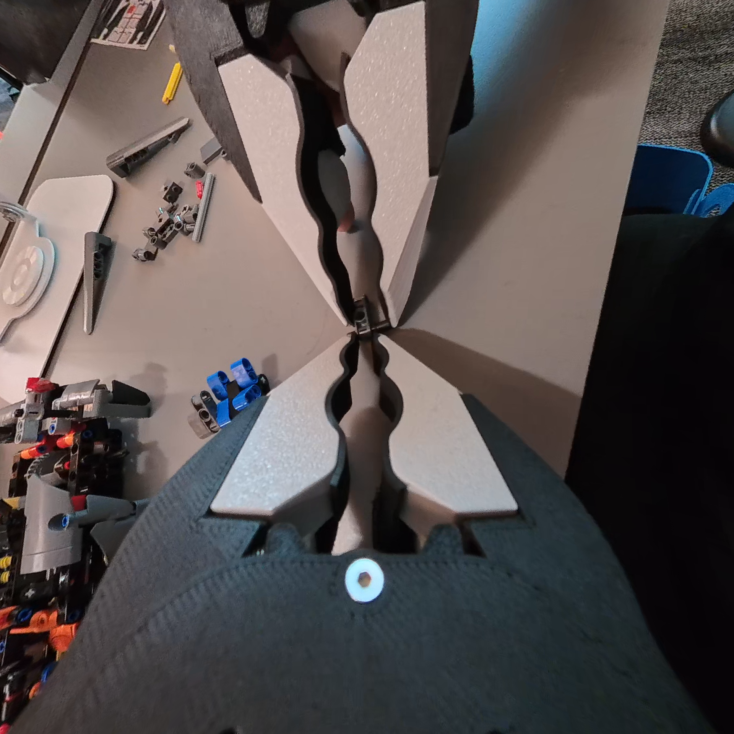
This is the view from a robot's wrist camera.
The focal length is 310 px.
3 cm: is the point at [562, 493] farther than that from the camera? Yes
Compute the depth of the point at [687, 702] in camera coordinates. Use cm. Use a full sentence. From where the picture was taken, the point at [687, 702] is about 4.1 cm away.
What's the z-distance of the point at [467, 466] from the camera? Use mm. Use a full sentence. The distance between the lens and the point at [467, 466] is 72 mm.
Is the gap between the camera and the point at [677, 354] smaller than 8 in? Yes
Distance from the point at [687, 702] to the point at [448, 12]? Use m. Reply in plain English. Straight-line distance, the point at [448, 12] to the point at [687, 702]: 0.145 m.
